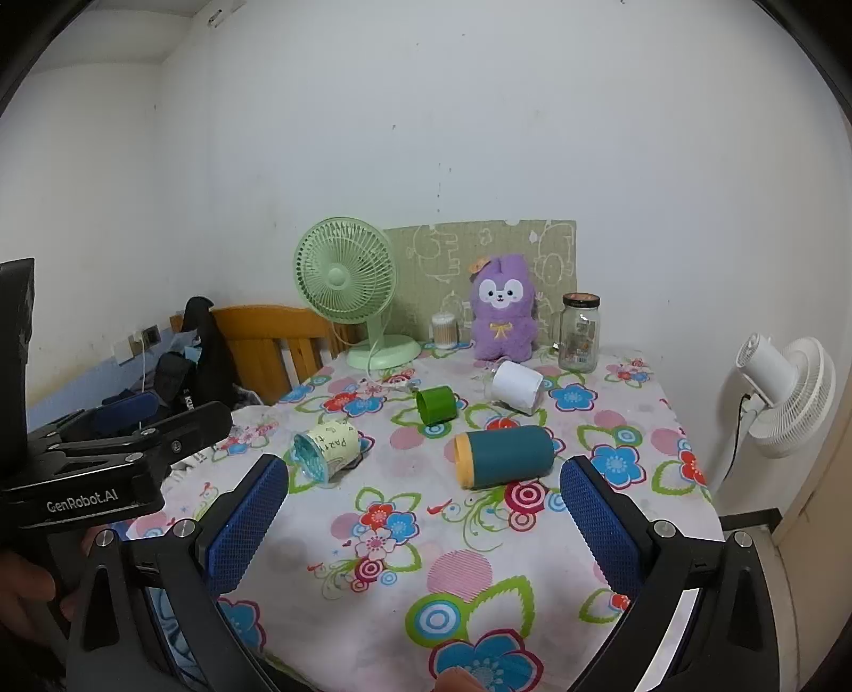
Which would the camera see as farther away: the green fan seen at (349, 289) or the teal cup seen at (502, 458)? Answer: the green fan
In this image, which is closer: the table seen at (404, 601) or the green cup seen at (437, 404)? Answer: the table
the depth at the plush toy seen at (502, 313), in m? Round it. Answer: roughly 0.63 meters
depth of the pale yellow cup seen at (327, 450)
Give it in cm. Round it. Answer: roughly 36 centimeters
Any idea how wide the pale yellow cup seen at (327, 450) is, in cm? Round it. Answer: roughly 6 centimeters
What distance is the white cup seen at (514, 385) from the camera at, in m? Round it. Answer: roughly 0.46 meters
